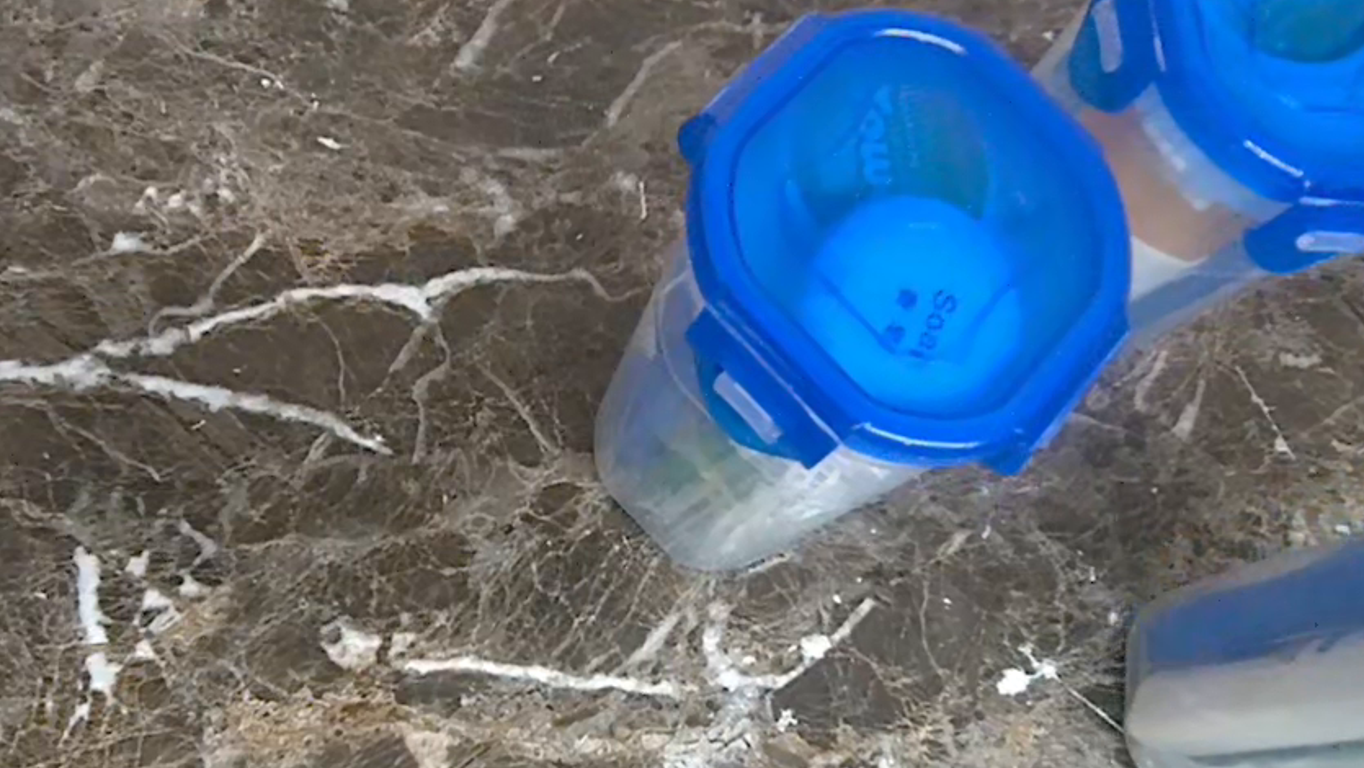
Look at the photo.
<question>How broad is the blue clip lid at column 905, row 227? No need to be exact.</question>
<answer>around 9 centimetres</answer>
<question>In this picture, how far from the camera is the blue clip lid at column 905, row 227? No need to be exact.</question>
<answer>around 20 centimetres</answer>
